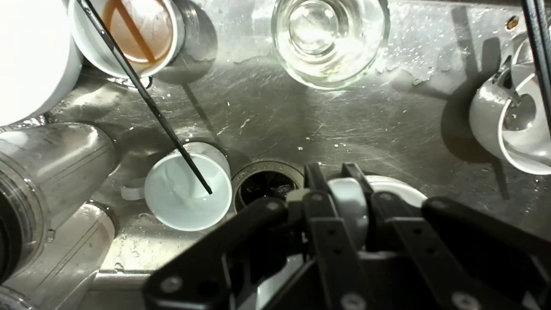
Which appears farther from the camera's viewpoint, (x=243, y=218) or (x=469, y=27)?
(x=469, y=27)

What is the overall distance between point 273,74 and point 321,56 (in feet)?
0.20

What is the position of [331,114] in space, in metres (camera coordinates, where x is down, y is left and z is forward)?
(-0.049, -0.064, 0.376)

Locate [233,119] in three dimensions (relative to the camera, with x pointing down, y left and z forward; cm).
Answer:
(-4.3, 5.2, 37.2)

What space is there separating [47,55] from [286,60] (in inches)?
7.97

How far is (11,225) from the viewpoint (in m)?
0.19

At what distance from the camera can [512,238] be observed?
10.0cm

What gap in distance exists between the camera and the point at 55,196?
0.760 feet

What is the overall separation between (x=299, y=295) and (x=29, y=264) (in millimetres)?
224

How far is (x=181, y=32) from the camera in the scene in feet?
0.99

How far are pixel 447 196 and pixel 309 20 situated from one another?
285 mm

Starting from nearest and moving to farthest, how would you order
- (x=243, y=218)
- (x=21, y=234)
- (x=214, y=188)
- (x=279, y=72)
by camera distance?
(x=243, y=218) < (x=21, y=234) < (x=214, y=188) < (x=279, y=72)

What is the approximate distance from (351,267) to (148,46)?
30.9cm

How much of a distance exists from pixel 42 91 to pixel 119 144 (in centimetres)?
11.3

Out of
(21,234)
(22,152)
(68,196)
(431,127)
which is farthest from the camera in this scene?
(431,127)

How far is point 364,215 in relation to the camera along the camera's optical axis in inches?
5.18

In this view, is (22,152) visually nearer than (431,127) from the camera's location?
Yes

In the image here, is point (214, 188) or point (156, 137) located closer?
point (214, 188)

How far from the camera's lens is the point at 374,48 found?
24.4 centimetres

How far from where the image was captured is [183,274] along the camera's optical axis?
0.09m

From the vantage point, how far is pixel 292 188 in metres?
0.42

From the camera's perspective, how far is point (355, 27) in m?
0.28

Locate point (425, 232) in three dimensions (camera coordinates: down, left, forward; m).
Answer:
(0.024, -0.046, 0.097)
